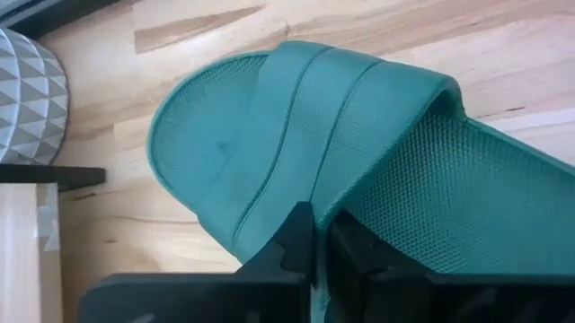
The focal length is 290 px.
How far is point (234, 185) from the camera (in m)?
0.136
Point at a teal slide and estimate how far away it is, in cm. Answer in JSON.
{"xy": [308, 121], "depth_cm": 11.4}
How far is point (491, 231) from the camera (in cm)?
11.5
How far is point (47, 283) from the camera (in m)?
0.173
